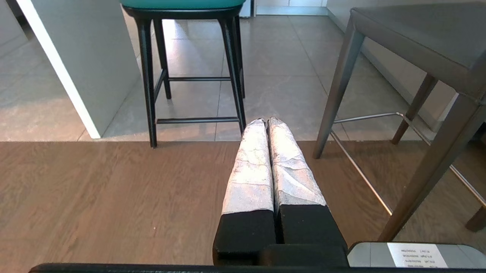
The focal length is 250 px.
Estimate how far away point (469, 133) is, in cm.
45.7
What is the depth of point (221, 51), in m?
1.840
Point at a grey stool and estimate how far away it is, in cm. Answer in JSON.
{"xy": [433, 34], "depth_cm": 51.3}
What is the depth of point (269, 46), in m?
1.915
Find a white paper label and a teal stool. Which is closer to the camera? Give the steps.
White paper label: pixel (412, 255), depth ≈ 51.0 cm
Teal stool: pixel (228, 11), depth ≈ 74.3 cm
Comparison: 51.0 < 74.3
Closer: white paper label
